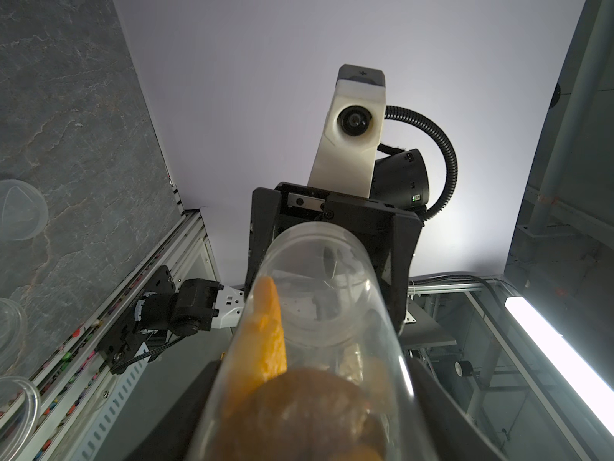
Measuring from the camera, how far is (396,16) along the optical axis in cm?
52.7

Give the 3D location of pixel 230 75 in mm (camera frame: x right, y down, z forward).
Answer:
(-170, -323, 569)

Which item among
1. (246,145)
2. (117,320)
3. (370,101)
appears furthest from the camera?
(246,145)

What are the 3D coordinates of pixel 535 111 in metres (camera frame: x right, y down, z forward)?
(0.539, -0.264, 0.610)

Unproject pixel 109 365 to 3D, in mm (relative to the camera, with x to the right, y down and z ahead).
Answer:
(-310, 198, 406)

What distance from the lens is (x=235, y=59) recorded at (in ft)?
1.824

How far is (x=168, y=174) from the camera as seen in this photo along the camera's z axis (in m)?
0.604

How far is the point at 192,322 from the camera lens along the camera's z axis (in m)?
0.441

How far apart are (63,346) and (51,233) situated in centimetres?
14.4

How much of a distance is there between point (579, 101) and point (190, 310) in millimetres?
2327

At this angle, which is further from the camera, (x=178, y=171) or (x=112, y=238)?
(x=178, y=171)

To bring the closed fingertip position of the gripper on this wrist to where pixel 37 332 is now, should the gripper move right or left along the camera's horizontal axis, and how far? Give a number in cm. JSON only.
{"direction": "left", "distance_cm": 32.3}

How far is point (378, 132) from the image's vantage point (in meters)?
0.153

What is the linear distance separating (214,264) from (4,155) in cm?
56.2

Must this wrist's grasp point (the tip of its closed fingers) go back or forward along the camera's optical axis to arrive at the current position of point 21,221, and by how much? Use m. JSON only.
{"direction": "forward", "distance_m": 0.196}

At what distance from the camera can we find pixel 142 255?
49.7 centimetres

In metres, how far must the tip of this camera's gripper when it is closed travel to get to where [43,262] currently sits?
0.394

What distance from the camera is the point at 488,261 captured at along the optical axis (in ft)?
2.585

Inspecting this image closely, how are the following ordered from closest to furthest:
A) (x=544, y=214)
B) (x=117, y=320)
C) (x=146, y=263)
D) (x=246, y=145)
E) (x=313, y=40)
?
1. (x=117, y=320)
2. (x=146, y=263)
3. (x=313, y=40)
4. (x=246, y=145)
5. (x=544, y=214)

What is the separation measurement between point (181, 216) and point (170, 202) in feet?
0.177

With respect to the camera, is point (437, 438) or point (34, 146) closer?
point (437, 438)

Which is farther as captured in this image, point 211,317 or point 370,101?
point 211,317

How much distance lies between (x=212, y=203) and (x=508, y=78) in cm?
77.0

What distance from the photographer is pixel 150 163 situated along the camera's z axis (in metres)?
0.531

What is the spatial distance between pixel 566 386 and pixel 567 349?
75 millimetres

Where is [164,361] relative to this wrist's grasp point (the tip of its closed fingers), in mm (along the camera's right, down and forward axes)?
(-301, 209, 451)

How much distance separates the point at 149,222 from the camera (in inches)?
20.58
